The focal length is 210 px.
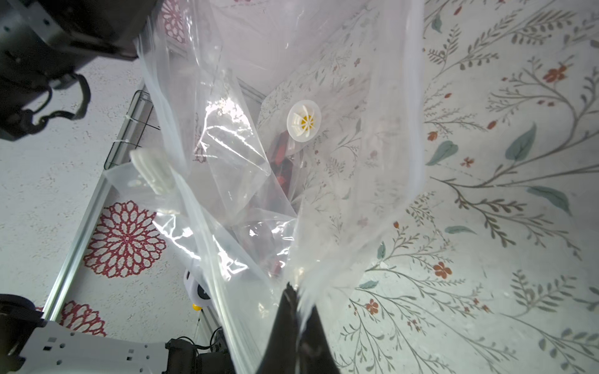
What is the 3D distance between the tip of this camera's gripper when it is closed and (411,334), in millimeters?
183

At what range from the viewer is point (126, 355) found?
1.137 feet

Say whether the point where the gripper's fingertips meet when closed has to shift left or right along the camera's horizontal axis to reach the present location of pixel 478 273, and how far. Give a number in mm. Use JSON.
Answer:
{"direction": "right", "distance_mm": 156}

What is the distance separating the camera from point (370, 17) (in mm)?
418

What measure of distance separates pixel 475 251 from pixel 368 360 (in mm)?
158

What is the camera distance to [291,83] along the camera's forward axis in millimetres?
662

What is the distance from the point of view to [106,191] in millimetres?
594

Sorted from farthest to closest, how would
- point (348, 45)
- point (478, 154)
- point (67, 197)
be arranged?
point (67, 197) → point (348, 45) → point (478, 154)

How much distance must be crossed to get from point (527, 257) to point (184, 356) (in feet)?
1.791

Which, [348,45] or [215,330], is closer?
[348,45]

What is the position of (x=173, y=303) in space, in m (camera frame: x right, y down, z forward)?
(-0.406, 0.370, 0.686)

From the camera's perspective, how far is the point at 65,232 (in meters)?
0.555

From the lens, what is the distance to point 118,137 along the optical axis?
617 mm

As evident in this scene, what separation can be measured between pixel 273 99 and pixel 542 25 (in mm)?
663

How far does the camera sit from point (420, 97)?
0.886ft

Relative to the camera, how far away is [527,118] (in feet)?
0.602

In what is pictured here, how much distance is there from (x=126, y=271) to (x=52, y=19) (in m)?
0.693

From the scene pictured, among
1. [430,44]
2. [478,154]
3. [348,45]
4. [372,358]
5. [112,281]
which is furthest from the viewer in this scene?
[112,281]

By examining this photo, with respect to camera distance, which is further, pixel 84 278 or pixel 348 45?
pixel 84 278

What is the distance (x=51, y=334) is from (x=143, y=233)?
1.280 feet

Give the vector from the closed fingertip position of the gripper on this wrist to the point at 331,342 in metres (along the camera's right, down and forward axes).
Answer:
(0.046, 0.146, 0.182)

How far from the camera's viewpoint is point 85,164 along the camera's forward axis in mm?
585

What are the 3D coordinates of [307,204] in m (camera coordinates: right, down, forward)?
(0.021, 0.038, 0.398)

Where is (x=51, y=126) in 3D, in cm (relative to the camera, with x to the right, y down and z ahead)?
(-65.4, -14.1, 55.5)

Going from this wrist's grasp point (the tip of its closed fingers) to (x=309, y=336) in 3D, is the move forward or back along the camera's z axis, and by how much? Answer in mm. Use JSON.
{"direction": "back", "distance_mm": 27}

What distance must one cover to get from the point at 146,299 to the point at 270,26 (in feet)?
2.764

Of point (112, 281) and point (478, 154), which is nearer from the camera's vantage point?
point (478, 154)
